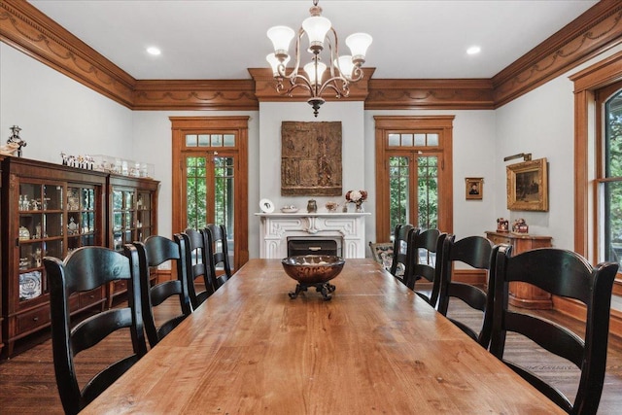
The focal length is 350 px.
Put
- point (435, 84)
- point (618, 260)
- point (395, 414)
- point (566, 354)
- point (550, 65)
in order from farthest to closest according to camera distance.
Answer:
1. point (435, 84)
2. point (550, 65)
3. point (618, 260)
4. point (566, 354)
5. point (395, 414)

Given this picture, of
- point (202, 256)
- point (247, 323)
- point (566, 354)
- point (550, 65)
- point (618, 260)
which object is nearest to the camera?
point (566, 354)

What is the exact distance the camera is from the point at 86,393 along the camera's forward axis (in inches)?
41.4

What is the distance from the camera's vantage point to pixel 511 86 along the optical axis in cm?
468

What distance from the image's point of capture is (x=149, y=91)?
5.15 metres

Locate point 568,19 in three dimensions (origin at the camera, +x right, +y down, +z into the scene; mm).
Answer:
(2553, -1863, 3486)

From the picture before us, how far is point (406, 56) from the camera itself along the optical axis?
4320 mm

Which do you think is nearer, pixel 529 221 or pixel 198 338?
pixel 198 338

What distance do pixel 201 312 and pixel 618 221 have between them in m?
3.87

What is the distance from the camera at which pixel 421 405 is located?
2.35ft

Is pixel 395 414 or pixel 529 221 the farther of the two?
pixel 529 221

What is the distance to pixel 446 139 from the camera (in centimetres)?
520

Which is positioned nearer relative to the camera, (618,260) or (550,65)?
(618,260)

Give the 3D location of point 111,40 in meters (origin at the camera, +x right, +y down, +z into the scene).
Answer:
(-2.19, -1.83, 3.85)

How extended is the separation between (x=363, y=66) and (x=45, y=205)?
387 centimetres

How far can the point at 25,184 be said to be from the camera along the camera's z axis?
2.84 m

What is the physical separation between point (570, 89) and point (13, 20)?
542 centimetres

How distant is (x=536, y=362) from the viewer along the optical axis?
2586mm

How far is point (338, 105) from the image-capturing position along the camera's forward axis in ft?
16.0

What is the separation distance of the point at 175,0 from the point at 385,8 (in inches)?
74.2

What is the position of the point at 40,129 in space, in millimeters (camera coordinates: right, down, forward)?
(-2646, -760, 3432)

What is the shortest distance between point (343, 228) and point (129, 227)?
9.08 ft

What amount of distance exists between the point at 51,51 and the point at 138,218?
7.01 ft
